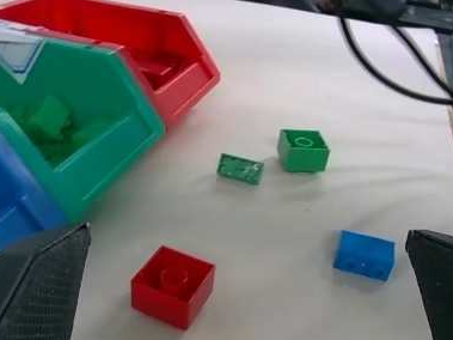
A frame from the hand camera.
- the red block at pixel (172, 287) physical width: 0.035m
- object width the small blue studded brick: 0.031m
